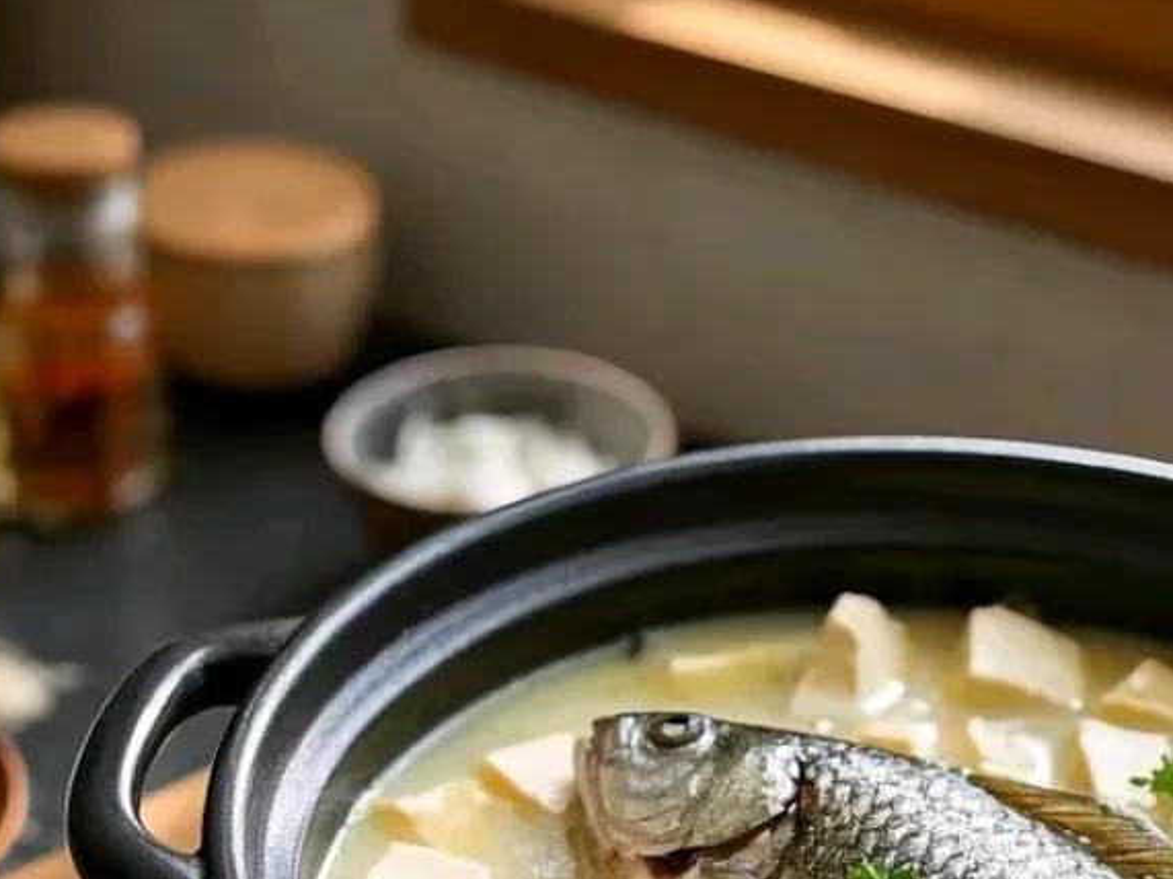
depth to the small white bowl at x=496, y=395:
1.25 m
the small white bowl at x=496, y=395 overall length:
0.09 m
